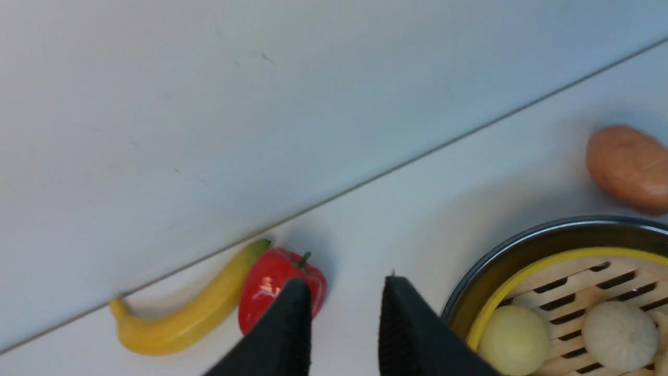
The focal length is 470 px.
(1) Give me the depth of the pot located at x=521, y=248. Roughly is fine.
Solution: The pot located at x=521, y=248 appears at a camera distance of 0.36 m.
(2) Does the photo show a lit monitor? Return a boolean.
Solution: false
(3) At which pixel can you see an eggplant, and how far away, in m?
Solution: I can't tell, because I don't see any eggplant.
